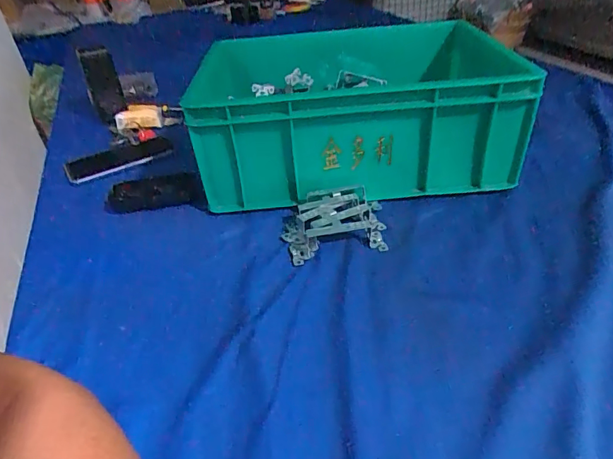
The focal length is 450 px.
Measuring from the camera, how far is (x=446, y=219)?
529 millimetres

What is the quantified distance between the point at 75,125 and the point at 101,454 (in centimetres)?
86.3

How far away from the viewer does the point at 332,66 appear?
71.1 centimetres

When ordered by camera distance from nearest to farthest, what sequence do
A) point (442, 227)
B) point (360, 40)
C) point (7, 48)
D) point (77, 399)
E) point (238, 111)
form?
point (77, 399) < point (238, 111) < point (442, 227) < point (360, 40) < point (7, 48)

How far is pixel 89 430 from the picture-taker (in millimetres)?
273

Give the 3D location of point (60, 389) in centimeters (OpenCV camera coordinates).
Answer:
(-16.1, 10.5, 29.1)

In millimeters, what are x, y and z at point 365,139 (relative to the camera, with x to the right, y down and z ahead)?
(68, -104, 517)

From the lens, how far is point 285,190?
564 millimetres

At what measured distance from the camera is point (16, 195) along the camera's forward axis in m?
1.09

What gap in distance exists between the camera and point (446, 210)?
54.3 centimetres

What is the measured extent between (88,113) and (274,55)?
17.92 inches

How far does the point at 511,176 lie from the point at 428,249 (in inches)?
6.61

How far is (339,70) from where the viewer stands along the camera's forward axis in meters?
0.71

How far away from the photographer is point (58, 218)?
617 millimetres

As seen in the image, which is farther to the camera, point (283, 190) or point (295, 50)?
point (295, 50)

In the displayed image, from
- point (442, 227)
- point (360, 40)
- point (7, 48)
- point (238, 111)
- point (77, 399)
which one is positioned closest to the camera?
point (77, 399)

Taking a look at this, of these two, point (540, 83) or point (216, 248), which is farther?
point (216, 248)

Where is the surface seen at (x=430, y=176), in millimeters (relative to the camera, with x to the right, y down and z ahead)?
(153, -65, 549)

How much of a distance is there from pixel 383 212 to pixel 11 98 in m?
1.32

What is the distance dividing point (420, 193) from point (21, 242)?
975 mm

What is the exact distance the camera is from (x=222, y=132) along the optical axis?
500 mm

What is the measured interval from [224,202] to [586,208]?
1.403 feet

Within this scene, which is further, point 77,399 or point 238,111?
point 238,111
